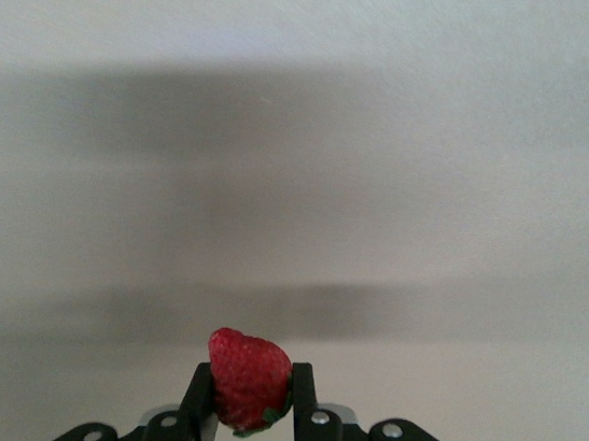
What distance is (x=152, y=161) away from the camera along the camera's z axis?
17.2 centimetres

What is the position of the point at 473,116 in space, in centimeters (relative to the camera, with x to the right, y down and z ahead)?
(7.0, -4.1, 16.7)

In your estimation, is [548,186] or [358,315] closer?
[548,186]

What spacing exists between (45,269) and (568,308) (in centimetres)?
25.0

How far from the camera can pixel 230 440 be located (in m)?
0.235

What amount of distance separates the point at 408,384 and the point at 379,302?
5.6cm

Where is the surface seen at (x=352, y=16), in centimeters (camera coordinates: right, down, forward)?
(2.1, -7.3, 15.2)

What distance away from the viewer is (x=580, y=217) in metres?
0.184

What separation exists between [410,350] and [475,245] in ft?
0.208

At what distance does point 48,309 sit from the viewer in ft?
0.652

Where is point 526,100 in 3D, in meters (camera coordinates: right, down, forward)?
(0.090, -0.046, 0.164)

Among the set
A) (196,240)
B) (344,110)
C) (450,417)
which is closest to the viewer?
(344,110)

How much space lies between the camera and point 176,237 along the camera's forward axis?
0.185 meters

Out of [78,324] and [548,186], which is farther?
[78,324]

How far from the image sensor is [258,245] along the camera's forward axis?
18.7 cm

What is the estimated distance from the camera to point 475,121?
0.167 m

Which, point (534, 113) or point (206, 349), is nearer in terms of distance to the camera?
point (534, 113)

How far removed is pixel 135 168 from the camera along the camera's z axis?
0.172 m

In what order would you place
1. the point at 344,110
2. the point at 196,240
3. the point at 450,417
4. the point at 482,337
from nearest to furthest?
the point at 344,110
the point at 196,240
the point at 482,337
the point at 450,417

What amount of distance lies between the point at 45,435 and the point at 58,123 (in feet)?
0.607

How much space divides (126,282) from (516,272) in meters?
0.182

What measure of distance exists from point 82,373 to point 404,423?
0.180m

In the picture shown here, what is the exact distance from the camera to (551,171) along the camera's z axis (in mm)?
176
